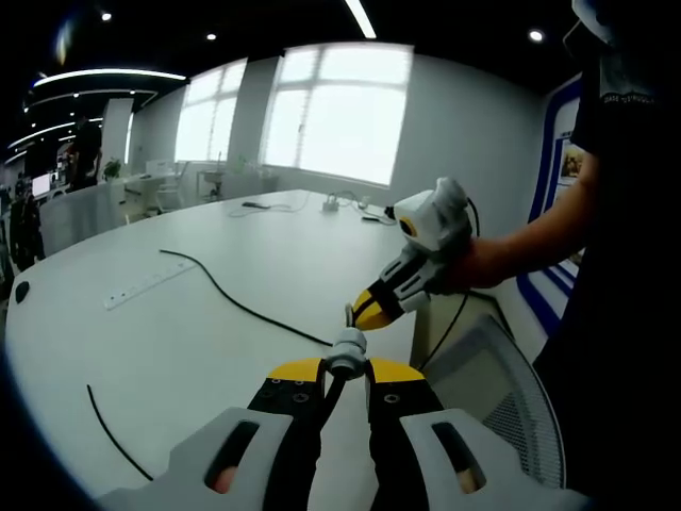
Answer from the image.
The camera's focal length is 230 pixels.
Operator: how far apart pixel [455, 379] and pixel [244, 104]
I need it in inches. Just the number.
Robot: 145.7
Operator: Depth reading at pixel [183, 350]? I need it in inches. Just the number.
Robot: 10.9
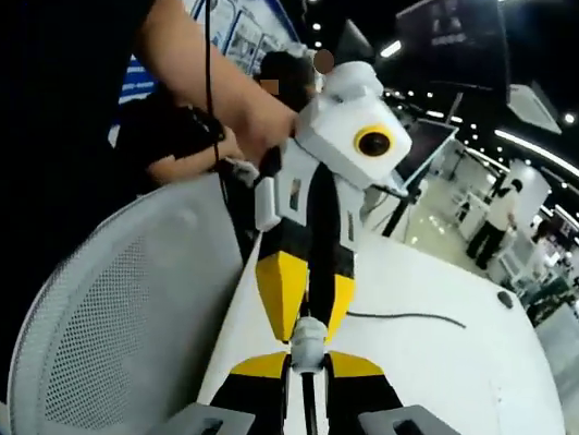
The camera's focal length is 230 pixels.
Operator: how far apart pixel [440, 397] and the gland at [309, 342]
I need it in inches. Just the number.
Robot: 14.3
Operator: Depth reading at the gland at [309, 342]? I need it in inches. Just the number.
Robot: 4.1
